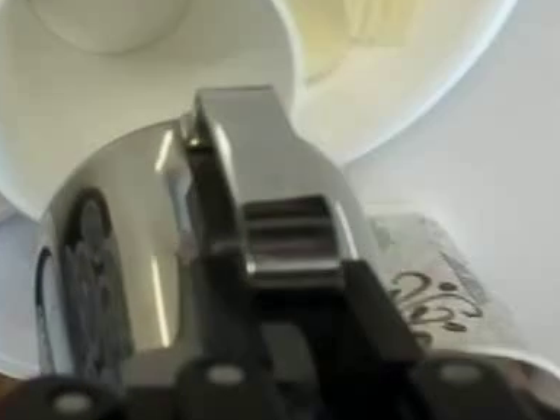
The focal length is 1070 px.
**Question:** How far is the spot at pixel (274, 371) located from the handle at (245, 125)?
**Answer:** around 2.2 in

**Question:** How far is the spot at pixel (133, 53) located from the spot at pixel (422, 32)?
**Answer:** around 4.1 in

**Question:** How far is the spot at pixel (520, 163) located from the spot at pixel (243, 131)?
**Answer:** around 11.2 in

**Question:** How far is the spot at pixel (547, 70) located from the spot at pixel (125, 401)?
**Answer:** around 13.0 in

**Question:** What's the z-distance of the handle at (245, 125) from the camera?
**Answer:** around 7.2 in

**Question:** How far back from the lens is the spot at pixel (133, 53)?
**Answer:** around 14.7 in

